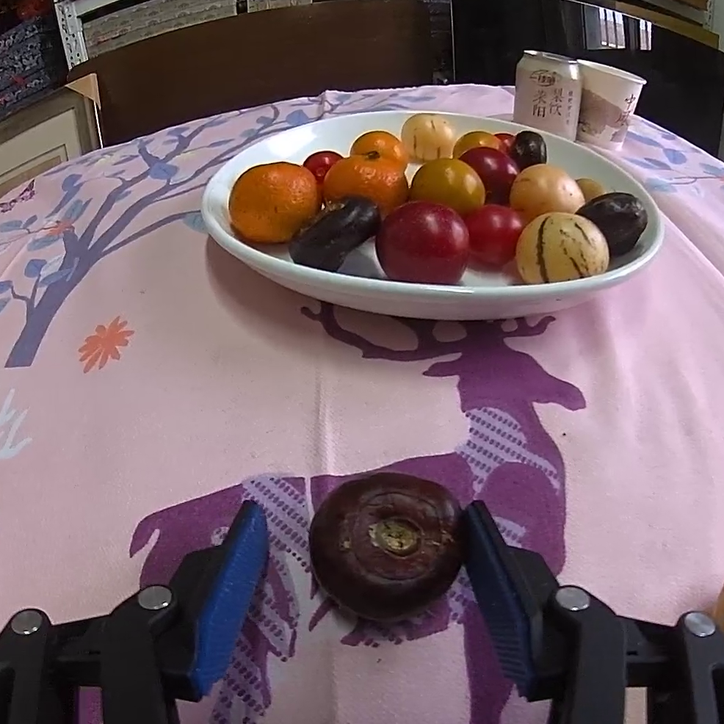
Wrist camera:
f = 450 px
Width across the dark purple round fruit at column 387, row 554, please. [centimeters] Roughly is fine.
4 centimeters
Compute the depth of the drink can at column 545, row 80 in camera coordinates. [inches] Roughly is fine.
12 inches
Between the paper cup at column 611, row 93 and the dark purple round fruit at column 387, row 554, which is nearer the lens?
the dark purple round fruit
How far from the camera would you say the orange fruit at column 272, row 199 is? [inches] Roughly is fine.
8 inches
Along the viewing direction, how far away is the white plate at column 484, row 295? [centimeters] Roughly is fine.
14 centimeters
